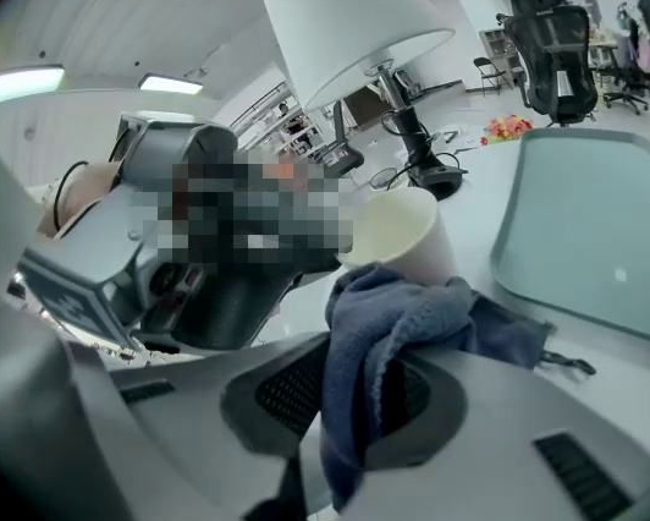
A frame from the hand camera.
quick q: the surface at (x=271, y=130) farther from cam than the blue cloth at pixel (x=394, y=311)? Write 1 for yes and 0 for no. Answer: 1
Along the viewing direction, how far away is the surface at (x=373, y=305), in cm? Answer: Roughly 9.2 cm
Okay, the surface at (x=507, y=195) versus the surface at (x=445, y=166): which one's closer to the camera? Answer: The surface at (x=507, y=195)
Out of the surface at (x=500, y=237) and the surface at (x=229, y=96), which is closer in? Answer: The surface at (x=500, y=237)
Find the distance between the surface at (x=386, y=162) and the camera. In cm, please. Answer: Roughly 225.0 cm
Report the point-to-point distance between the blue cloth at pixel (x=394, y=311) and the surface at (x=445, y=166). In cm, please. Answer: Roughly 23.9 cm
Between the surface at (x=373, y=305) and the surface at (x=271, y=130), how far is it, in cm? Answer: Roughly 386.9 cm
